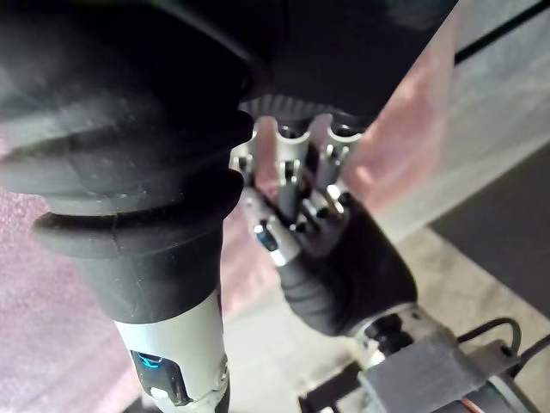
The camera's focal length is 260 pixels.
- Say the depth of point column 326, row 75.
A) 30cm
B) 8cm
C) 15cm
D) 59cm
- B
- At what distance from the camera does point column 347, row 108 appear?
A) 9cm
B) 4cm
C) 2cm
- A
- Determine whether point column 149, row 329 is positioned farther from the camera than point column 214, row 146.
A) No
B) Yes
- B
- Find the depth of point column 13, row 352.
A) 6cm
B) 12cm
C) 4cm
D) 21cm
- D
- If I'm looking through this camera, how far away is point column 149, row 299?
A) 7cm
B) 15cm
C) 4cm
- A
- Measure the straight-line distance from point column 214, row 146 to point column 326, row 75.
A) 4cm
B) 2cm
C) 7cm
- A
